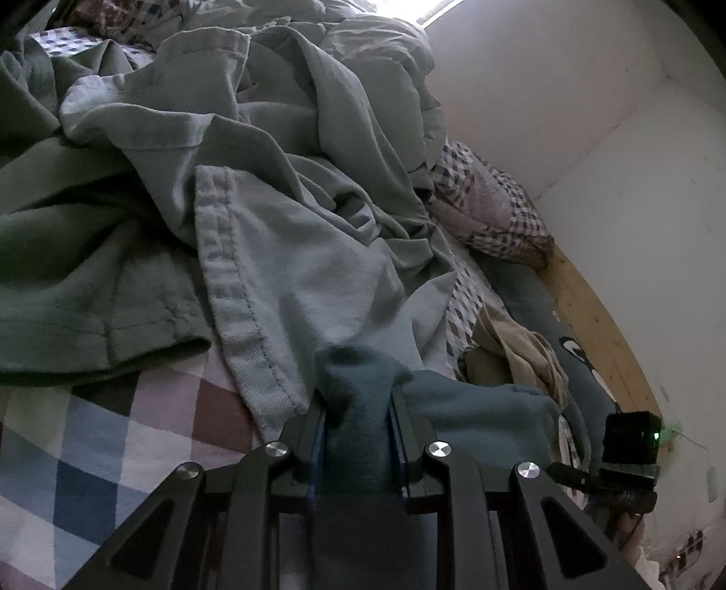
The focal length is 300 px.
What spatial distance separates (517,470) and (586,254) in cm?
156.8

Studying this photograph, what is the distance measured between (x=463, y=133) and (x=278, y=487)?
4.857 feet

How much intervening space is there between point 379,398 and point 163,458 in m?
0.08

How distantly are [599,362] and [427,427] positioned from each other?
1292 mm

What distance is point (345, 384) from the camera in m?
0.10

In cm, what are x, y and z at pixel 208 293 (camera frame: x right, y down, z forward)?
(-6.7, -0.2, 11.7)

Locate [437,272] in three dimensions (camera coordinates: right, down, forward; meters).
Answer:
(0.095, -0.029, 0.364)

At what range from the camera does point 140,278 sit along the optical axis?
0.322 feet

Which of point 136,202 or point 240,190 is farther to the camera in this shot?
point 240,190

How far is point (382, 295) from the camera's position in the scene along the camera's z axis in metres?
0.21

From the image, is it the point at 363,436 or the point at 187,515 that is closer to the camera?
the point at 187,515

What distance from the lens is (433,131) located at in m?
0.48

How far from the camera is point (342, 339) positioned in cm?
15.0

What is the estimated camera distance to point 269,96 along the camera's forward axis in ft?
0.75

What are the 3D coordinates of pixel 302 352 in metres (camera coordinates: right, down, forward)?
(-0.029, 0.028, 0.138)

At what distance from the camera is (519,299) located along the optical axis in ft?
3.41

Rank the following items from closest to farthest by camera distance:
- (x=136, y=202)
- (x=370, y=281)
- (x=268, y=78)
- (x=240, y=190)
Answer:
(x=136, y=202) → (x=240, y=190) → (x=370, y=281) → (x=268, y=78)

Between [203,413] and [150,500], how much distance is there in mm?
46

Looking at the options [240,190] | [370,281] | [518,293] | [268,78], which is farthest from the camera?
[518,293]

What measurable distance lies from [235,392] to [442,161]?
84.5 cm

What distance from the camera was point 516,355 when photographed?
27.0 centimetres

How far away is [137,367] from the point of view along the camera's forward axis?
0.08 meters

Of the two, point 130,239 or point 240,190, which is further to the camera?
point 240,190
